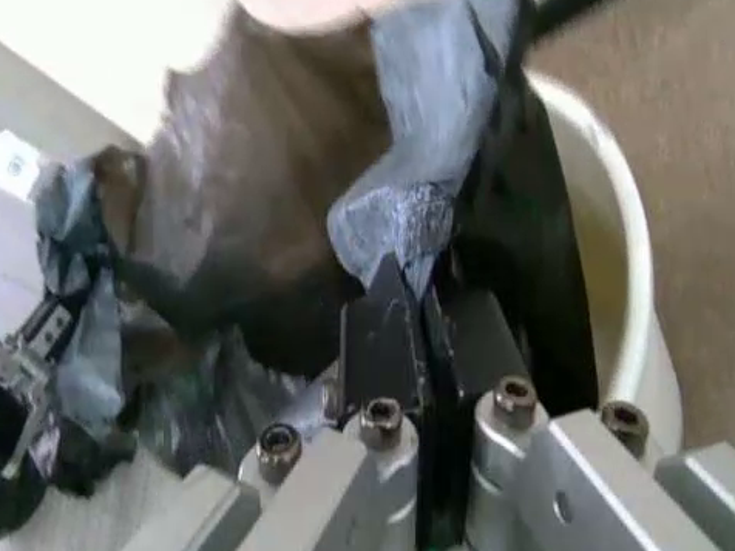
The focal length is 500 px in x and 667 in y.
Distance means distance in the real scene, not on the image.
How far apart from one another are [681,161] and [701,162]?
1.8cm

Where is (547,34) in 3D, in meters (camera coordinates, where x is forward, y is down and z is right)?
(0.659, -0.235, 0.234)

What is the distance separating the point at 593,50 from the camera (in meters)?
0.623

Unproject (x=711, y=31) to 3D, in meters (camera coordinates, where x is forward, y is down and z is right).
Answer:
(0.532, -0.191, 0.359)

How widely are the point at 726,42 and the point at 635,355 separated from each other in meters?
0.424

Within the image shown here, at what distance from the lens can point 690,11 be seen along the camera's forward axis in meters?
0.552

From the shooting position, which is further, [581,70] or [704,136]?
[581,70]

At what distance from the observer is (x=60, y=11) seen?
640 mm

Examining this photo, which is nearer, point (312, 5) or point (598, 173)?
point (598, 173)

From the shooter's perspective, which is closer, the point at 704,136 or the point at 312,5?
the point at 704,136

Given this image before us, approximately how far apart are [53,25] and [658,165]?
0.756m

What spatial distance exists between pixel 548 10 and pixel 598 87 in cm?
9.9

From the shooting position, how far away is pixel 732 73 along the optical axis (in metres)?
0.507

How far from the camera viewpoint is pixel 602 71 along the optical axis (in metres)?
0.609

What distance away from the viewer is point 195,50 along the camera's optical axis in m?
0.688

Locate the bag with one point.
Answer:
[277,196]

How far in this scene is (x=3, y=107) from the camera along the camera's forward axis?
0.996 metres

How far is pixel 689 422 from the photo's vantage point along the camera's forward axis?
0.446 m
